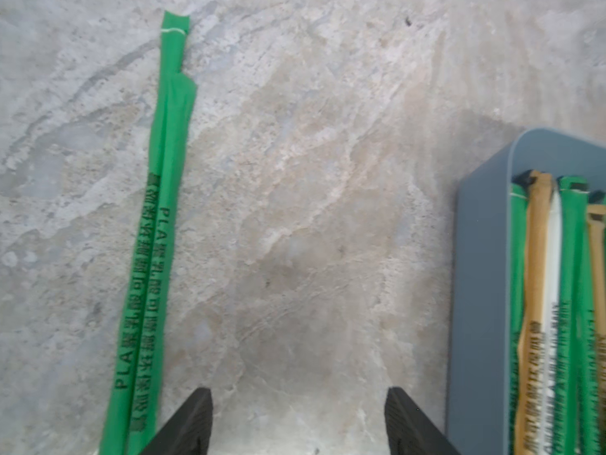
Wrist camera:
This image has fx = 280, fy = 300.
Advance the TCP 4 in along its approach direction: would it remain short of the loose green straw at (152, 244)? Nope.
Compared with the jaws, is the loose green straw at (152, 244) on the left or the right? Left.
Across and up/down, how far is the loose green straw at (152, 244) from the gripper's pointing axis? Left 2.7 in / up 1.1 in.
